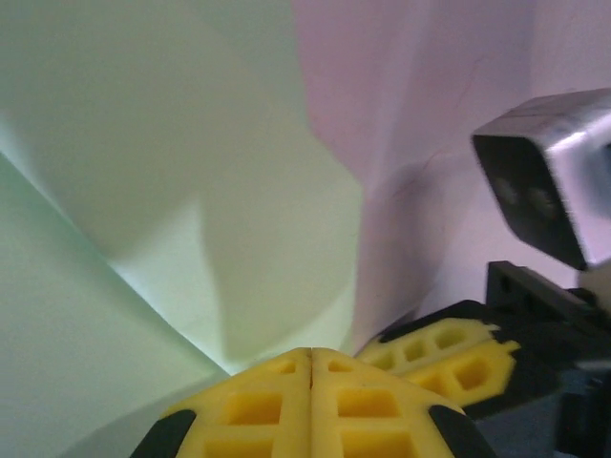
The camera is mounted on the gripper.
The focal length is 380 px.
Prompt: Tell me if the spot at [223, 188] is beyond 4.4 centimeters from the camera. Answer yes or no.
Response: Yes.

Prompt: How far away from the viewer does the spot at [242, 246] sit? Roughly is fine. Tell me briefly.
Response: Looks like 9 centimeters.

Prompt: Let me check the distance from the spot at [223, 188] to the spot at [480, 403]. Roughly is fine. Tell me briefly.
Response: 8 centimeters or so.

